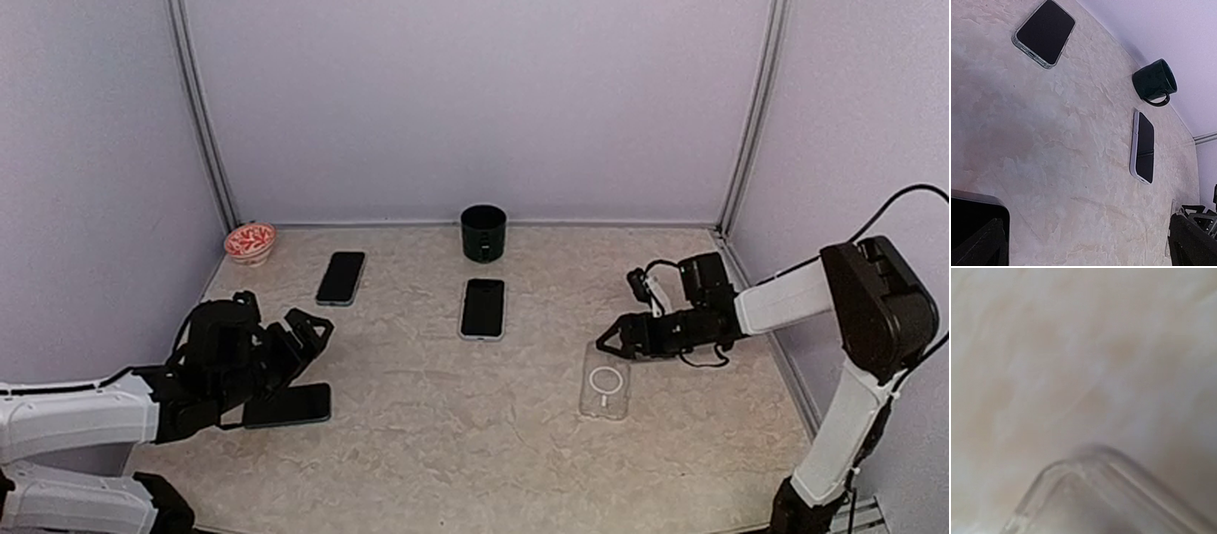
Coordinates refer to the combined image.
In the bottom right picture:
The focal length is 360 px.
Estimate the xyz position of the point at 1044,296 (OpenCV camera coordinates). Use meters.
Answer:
(-0.018, -0.047, 0.158)

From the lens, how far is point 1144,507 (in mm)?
116

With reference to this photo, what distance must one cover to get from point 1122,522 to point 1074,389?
0.05 m

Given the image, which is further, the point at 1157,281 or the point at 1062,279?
the point at 1062,279

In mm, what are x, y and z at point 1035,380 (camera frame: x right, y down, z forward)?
(-20, -8, 151)

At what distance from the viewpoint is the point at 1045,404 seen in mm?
146

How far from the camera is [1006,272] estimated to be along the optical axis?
0.18 m

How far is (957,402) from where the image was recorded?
0.17 m

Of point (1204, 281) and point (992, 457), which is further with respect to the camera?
point (992, 457)

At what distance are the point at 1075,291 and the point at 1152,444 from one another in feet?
0.24

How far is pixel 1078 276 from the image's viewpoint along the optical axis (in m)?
0.15

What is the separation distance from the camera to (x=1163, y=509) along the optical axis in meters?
0.11

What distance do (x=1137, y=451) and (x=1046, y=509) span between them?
0.04 metres

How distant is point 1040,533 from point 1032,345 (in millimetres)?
78

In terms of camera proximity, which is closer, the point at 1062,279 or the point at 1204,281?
the point at 1204,281

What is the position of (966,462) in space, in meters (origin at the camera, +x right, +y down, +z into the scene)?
(-0.054, 0.029, 0.162)

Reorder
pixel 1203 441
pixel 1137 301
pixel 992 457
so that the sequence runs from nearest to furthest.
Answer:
pixel 1203 441
pixel 1137 301
pixel 992 457

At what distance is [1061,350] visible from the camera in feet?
0.48

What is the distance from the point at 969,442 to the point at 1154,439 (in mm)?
88

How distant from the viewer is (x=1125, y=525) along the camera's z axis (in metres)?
0.12

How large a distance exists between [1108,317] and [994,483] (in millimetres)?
84

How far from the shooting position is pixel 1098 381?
0.14 meters

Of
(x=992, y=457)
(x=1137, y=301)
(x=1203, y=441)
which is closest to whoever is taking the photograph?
(x=1203, y=441)
